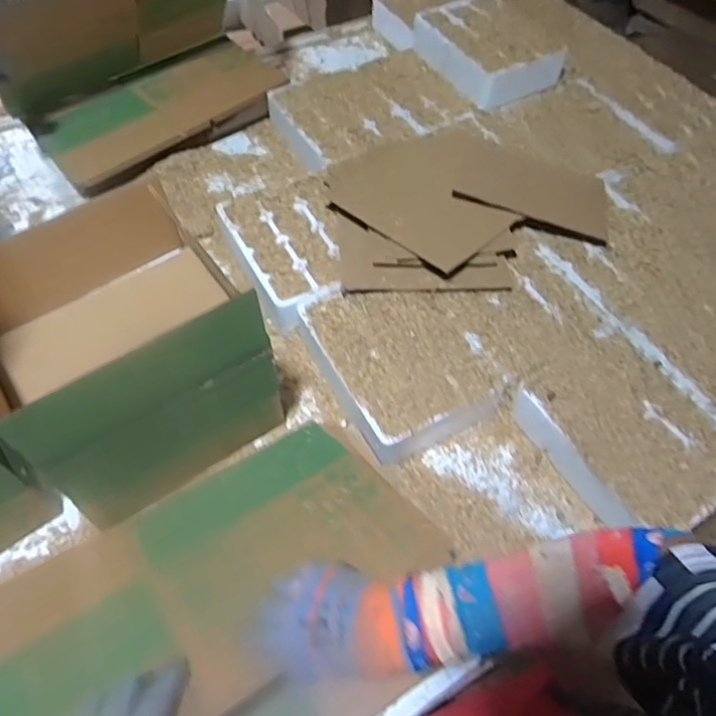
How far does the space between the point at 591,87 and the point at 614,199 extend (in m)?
0.314

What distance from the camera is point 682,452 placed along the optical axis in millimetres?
676

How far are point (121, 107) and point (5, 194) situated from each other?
0.253 meters

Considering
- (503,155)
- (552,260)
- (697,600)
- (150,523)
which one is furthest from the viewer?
(503,155)

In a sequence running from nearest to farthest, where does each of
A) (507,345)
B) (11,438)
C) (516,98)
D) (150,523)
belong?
(11,438), (150,523), (507,345), (516,98)

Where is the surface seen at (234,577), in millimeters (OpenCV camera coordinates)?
(-111, 198, 527)

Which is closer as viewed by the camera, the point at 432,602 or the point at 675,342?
the point at 432,602

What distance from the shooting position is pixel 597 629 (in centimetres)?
39.5

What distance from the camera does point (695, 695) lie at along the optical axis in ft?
0.857

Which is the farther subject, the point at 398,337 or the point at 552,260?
the point at 552,260

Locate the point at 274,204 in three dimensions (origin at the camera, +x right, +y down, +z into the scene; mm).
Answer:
(-131, -239, 911)

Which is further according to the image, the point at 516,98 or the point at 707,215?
the point at 516,98

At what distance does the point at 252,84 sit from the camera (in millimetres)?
1104

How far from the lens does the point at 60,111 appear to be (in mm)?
1021

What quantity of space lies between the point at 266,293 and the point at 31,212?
19.43 inches

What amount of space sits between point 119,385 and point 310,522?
0.223 metres

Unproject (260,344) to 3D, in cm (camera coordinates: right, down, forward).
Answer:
(-9.7, -1.4, 58.7)

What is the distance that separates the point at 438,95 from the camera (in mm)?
1094

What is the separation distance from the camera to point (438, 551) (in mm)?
539

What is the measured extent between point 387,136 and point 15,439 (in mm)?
778

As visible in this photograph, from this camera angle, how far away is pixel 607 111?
1080 mm

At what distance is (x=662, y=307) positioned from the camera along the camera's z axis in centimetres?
80.1

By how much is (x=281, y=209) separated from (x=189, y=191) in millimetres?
216
